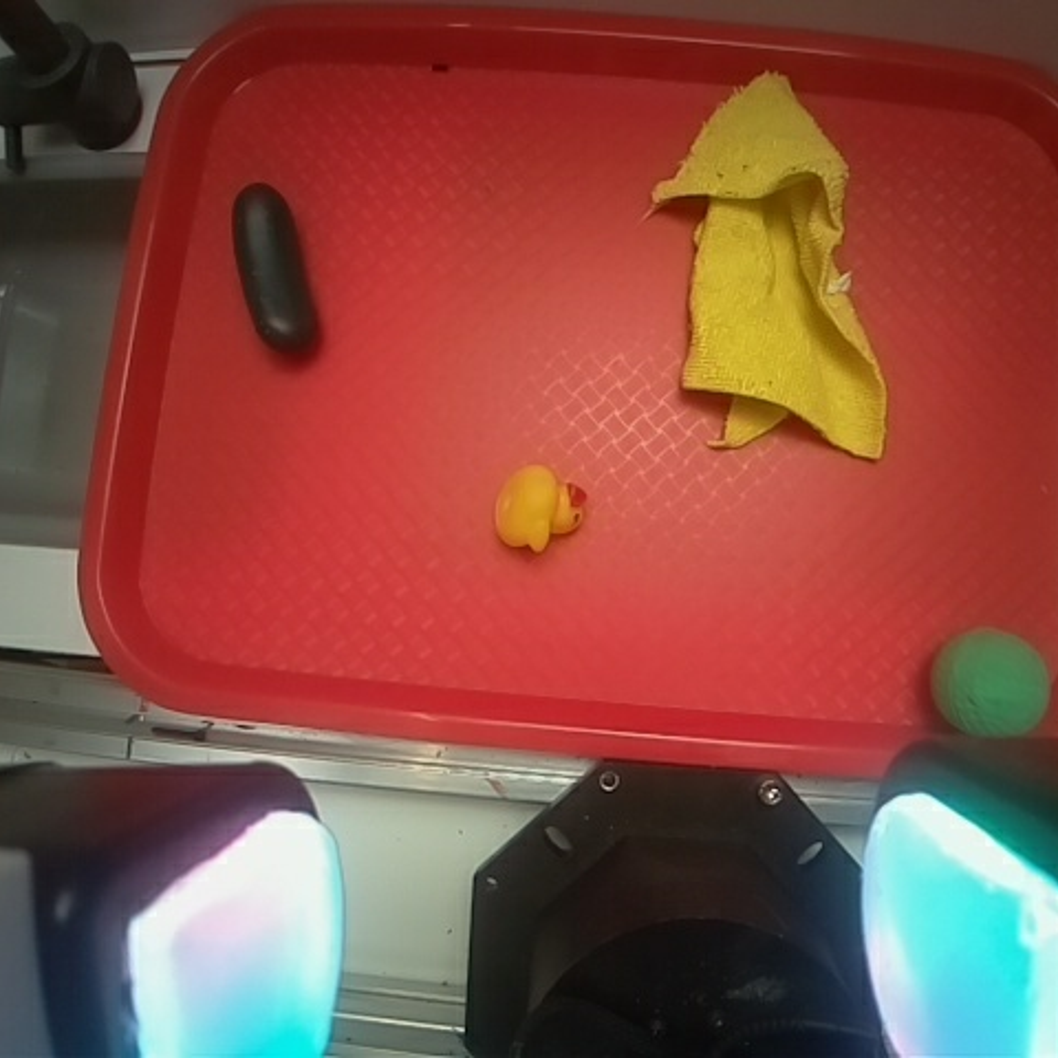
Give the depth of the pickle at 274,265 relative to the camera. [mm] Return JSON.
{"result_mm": 295}
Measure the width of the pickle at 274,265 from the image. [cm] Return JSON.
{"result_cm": 2.6}
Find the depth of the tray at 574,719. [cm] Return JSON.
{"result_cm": 28.8}
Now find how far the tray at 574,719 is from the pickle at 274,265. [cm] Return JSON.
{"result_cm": 22.3}
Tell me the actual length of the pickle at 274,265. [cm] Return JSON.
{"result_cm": 7.3}
